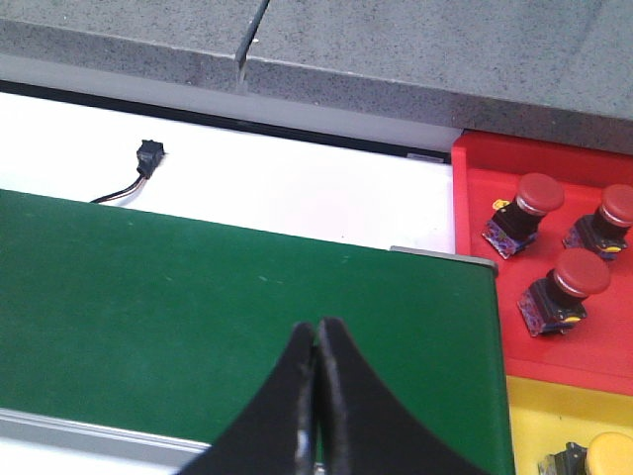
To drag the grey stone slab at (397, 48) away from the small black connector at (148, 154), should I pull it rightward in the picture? yes
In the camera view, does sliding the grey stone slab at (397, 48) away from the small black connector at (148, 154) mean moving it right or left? right
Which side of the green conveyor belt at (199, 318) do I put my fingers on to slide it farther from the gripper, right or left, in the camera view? right
